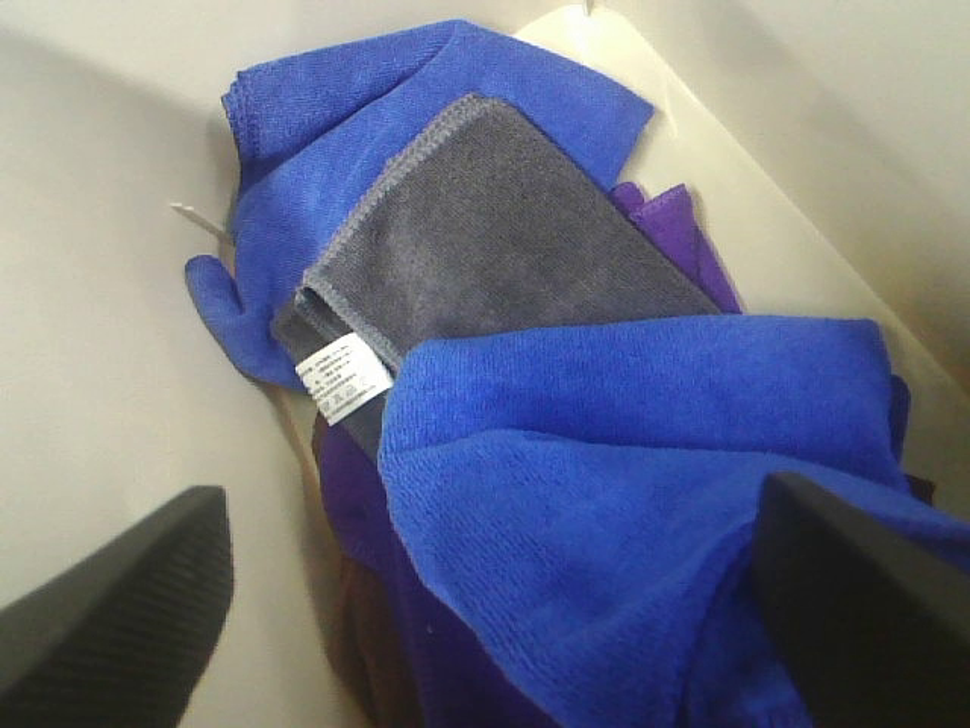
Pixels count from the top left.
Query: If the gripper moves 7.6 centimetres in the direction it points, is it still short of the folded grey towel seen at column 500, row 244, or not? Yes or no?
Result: Yes
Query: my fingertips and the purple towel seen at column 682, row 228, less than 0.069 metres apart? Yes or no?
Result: No
